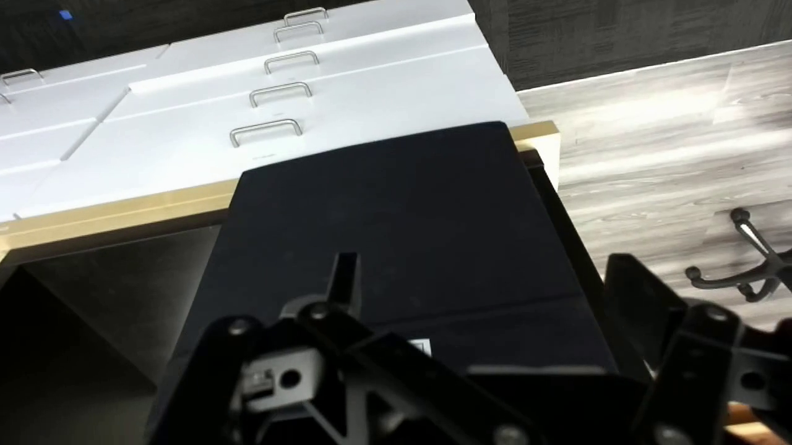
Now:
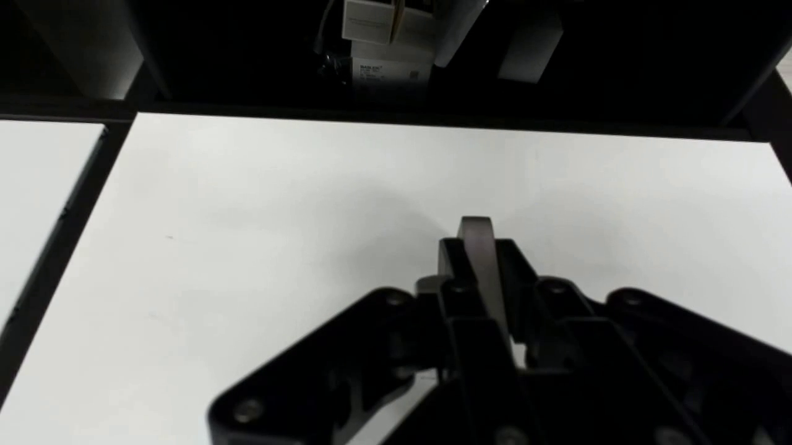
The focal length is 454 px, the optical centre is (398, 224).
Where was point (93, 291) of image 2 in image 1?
out of view
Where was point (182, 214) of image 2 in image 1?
out of view
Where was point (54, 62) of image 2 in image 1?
[126, 365]
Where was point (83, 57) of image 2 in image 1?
[148, 357]
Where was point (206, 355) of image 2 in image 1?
out of view
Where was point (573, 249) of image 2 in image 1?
out of view
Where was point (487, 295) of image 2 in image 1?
on the gripper
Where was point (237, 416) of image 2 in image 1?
on the gripper
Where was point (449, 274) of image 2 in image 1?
on the gripper
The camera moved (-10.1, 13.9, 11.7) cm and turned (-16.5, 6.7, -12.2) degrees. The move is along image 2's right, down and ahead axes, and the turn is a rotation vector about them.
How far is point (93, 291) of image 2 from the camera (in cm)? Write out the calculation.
Match in image 1: out of view, so can't triangulate
Depth by eye ~ 19.7 cm
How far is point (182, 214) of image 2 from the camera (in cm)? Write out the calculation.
Match in image 1: out of view, so can't triangulate
Depth by eye ~ 22.0 cm
